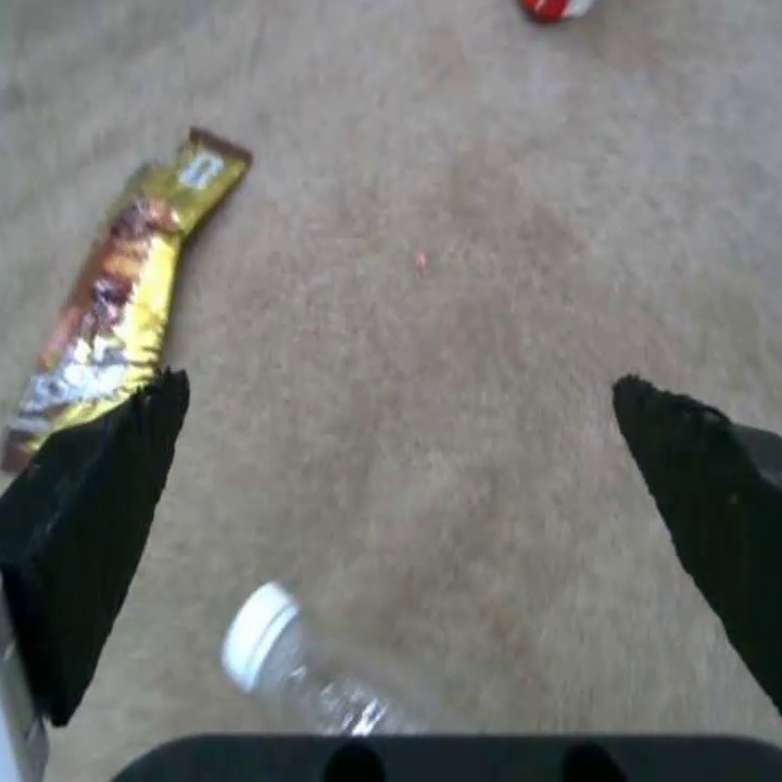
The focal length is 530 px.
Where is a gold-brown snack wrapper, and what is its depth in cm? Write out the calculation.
Position in the image: (123, 304)
Opposite edges: (73, 286), (166, 329)
Size in pixels = sqrt((166 - 73)**2 + (329 - 286)**2) = 102 px
Real size ~ 6.2 cm
Distance = focal length * real size / size in pixels = 530 * 6.2 / 102 = 32.2 cm
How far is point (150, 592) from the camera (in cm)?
25.0
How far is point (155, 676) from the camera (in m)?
0.23
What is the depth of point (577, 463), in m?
0.28
